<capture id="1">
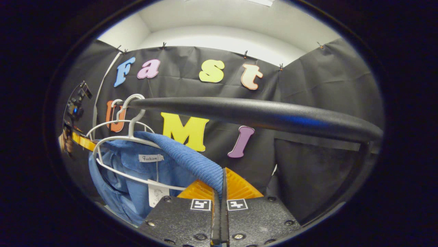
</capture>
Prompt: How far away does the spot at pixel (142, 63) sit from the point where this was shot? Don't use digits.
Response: sixty-three centimetres

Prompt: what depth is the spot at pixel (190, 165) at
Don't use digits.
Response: eleven centimetres

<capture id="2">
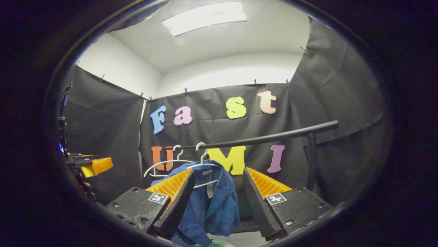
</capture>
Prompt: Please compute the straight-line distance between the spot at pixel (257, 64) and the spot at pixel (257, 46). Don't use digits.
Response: sixty-five centimetres

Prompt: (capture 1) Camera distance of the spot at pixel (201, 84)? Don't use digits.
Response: seventy-six centimetres

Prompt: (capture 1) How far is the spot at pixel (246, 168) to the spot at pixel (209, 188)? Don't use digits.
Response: eighty-nine centimetres

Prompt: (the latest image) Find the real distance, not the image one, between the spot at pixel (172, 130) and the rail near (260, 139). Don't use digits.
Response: ninety-eight centimetres

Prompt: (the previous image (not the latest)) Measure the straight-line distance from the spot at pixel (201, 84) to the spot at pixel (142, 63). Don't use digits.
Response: sixty-one centimetres

